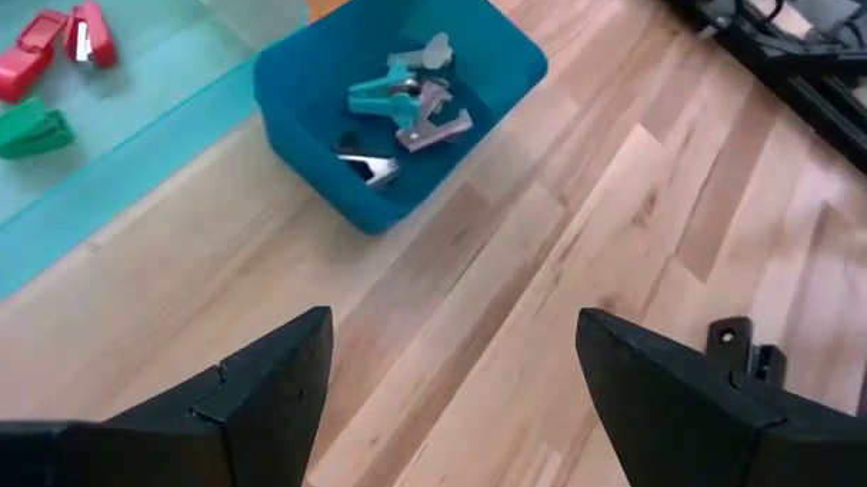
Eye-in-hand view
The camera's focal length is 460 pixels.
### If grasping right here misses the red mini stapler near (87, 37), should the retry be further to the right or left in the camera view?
left

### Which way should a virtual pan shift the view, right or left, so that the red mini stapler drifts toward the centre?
left

